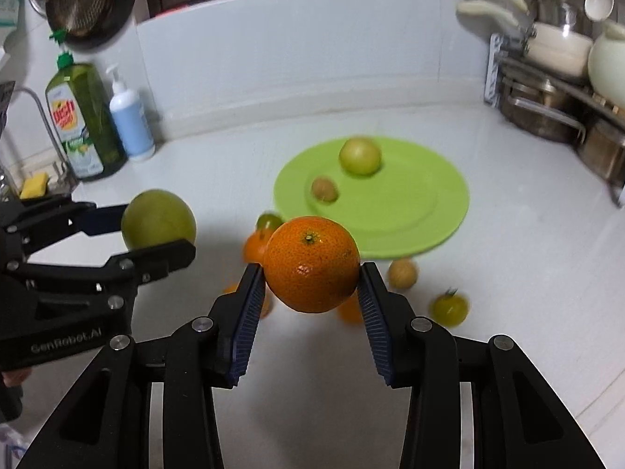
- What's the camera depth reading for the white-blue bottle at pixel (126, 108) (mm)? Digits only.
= 397
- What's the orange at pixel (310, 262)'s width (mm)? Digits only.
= 38
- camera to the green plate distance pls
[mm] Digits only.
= 293
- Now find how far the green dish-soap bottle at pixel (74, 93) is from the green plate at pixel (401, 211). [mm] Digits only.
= 519
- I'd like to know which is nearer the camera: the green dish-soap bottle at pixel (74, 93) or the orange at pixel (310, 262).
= orange
